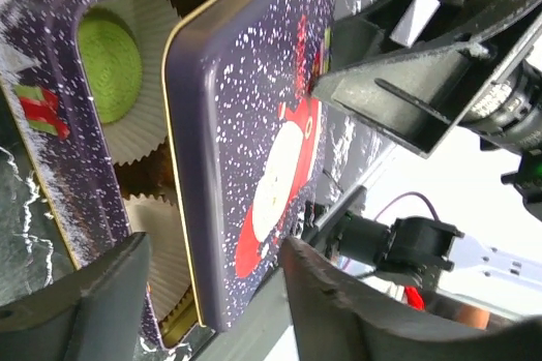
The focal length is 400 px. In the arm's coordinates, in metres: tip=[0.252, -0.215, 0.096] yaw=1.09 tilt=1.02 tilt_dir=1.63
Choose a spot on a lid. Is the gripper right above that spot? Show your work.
Lid: pixel (243, 57)
Spot straight below the gripper: (69, 185)
Error right in the image ≈ 0.022 m
Error up in the image ≈ 0.064 m
Image right, in the arm's axes = (cos(yaw), sin(yaw)) = (cos(1.09), sin(1.09)) = (0.462, 0.887)
Image up, in the arm's axes = (-sin(yaw), cos(yaw)) = (-0.887, 0.462)
Move = error right × image right + error up × image up = 0.022 × (0.462, 0.887) + 0.064 × (-0.887, 0.462) = (-0.047, 0.049) m
Target = tip + move = (0.252, -0.215) + (-0.047, 0.049) = (0.205, -0.166) m
Length of the move = √((-0.047)² + 0.049²) = 0.068 m
Lined up (within 0.02 m)? 0.068 ≥ 0.02, so no
